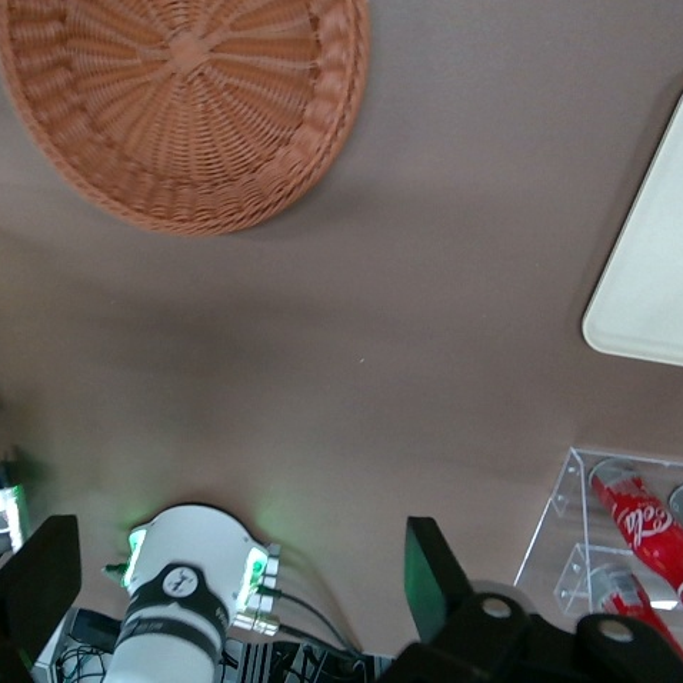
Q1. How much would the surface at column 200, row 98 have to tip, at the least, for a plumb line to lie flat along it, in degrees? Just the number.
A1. 88

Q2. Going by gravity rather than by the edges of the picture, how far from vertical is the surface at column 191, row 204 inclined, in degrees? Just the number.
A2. 29

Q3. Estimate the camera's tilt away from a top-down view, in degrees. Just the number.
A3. 27

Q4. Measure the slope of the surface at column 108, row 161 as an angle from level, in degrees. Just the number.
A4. 53

